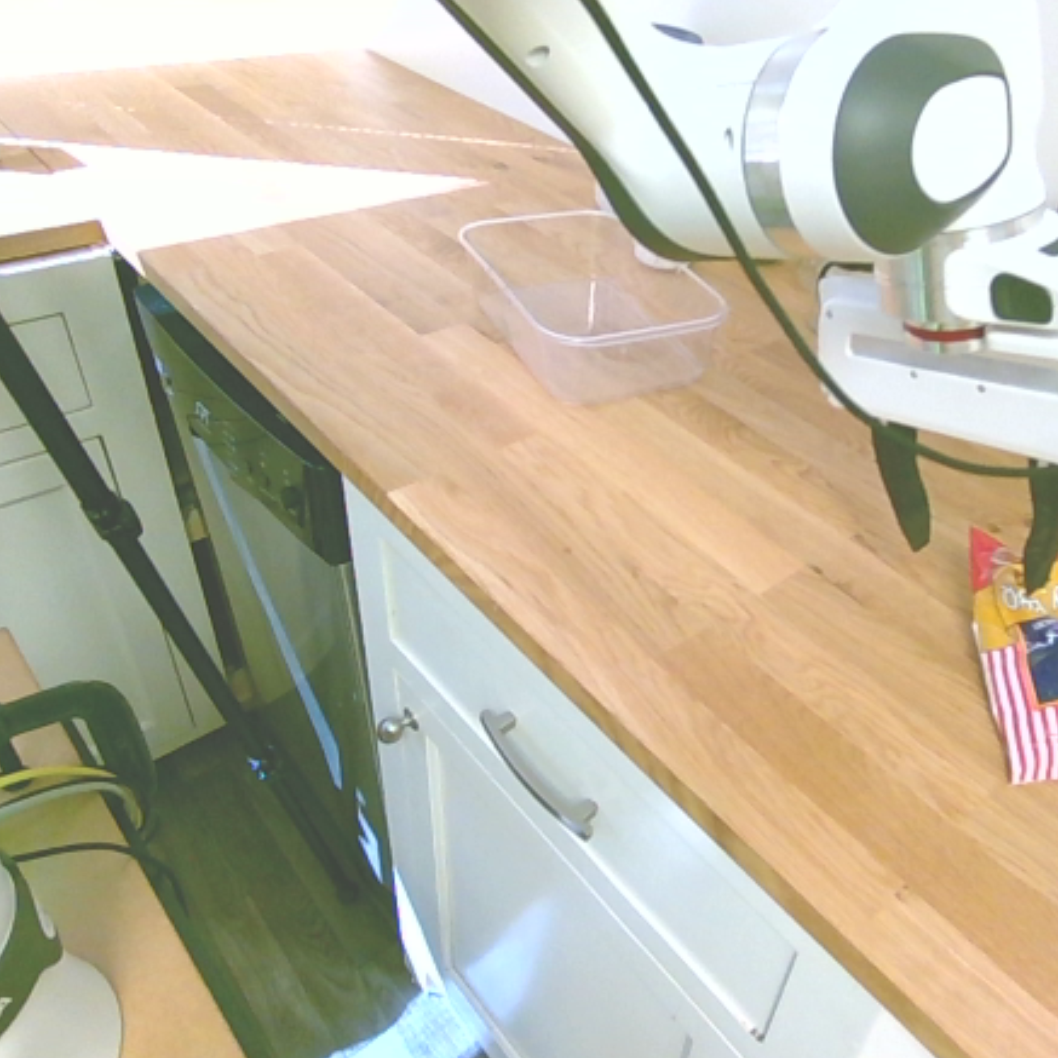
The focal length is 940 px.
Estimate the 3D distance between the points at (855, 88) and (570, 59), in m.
0.119
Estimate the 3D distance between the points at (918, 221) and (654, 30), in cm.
15.5
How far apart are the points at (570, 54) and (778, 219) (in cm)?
10.8
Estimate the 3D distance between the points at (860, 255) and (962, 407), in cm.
14.9
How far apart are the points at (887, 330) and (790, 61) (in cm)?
19.1
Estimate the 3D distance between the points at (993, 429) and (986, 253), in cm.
9.9
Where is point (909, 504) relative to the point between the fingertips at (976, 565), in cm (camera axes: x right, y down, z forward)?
-3.9, -3.7, 0.9
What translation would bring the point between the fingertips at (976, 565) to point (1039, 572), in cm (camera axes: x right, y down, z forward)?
1.7, 0.0, -5.3
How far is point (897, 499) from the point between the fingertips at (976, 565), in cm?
6.2
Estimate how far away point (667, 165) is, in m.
0.418
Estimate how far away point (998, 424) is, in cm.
49.3
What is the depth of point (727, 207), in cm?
40.5
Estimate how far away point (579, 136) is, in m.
0.427
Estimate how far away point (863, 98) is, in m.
0.349
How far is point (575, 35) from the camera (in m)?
0.384
